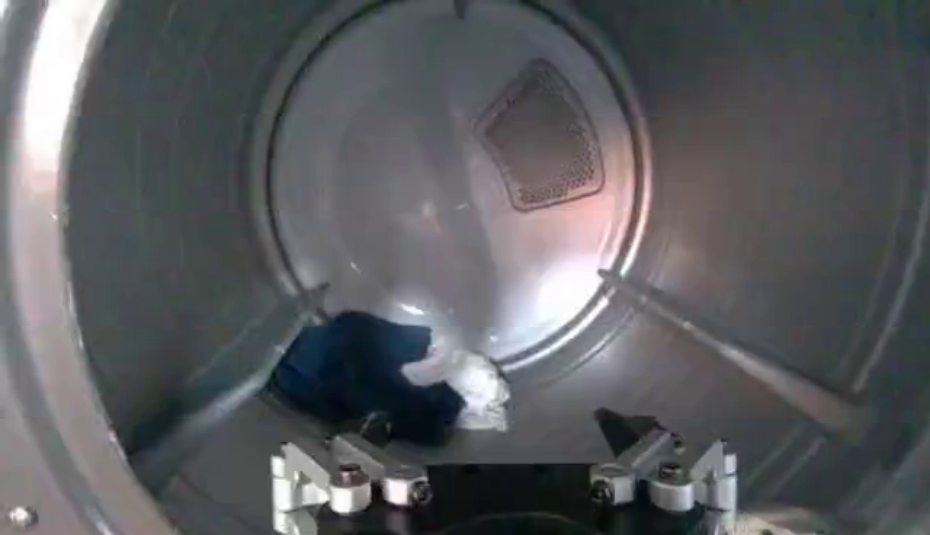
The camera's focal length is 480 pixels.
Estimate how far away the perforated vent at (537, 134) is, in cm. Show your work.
True size ≈ 1.6 cm
Opposite edges: (512, 83), (570, 200)
Size in the image = √((570 - 512)² + (200 - 83)²) = 131 px
Distance from the camera = focal length × true size / size in the image = 480 × 1.6 / 131 = 5.9 cm
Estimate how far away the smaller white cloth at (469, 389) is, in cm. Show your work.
True size ≈ 1.3 cm
Opposite edges: (430, 351), (506, 425)
Size in the image = √((506 - 430)² + (425 - 351)²) = 106 px
Distance from the camera = focal length × true size / size in the image = 480 × 1.3 / 106 = 5.9 cm
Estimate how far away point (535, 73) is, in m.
0.057
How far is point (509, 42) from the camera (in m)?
0.055
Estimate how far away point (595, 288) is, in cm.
6.0
